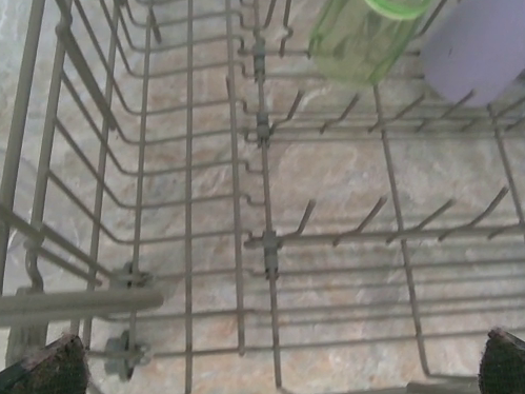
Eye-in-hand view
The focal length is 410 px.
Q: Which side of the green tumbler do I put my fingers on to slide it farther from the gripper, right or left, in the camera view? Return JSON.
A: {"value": "left"}
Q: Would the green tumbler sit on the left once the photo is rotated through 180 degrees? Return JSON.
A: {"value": "yes"}
